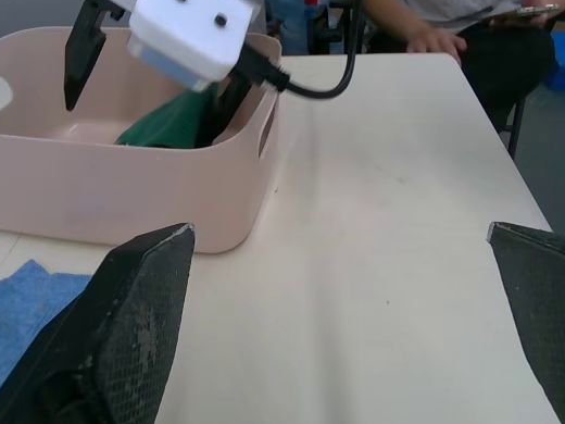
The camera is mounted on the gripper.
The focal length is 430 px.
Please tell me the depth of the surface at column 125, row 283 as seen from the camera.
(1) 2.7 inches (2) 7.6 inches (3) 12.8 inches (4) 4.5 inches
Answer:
(1) 2.7 inches
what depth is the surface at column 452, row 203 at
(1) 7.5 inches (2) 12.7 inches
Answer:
(2) 12.7 inches
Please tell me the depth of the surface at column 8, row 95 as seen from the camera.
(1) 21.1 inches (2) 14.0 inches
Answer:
(2) 14.0 inches
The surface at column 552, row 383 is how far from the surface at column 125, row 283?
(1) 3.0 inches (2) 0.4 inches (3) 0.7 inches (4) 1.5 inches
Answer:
(1) 3.0 inches
